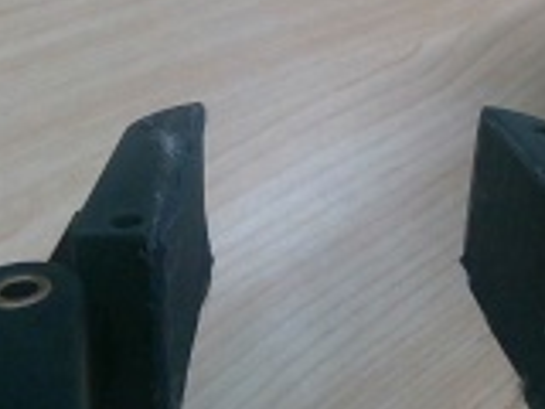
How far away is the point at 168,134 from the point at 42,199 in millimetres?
136

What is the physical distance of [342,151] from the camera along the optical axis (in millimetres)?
246

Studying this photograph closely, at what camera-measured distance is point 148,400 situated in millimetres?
82

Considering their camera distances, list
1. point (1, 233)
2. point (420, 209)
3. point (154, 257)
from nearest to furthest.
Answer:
1. point (154, 257)
2. point (1, 233)
3. point (420, 209)

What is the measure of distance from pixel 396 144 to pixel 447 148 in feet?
0.06

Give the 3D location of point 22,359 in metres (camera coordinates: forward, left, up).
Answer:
(0.063, 0.021, -0.013)

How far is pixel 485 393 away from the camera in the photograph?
203mm

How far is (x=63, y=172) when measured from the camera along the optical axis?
0.747 feet

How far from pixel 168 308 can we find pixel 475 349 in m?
0.15

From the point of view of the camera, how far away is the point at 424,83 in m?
0.27

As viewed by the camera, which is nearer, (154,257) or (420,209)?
(154,257)

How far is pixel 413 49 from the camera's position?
0.28 meters

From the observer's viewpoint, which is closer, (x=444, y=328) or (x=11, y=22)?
(x=444, y=328)

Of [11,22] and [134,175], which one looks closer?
[134,175]

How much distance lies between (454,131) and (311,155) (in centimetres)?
5.4

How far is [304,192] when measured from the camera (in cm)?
23.4

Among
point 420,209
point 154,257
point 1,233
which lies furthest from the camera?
point 420,209

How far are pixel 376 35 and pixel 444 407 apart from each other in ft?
0.47

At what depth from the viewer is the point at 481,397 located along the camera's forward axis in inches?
7.98

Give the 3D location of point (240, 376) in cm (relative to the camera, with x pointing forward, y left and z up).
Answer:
(19.8, 0.8, -4.5)

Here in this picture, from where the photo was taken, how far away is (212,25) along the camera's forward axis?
0.27m

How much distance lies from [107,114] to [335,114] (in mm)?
77

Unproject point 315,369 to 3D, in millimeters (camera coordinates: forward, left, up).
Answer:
(201, -11, -43)
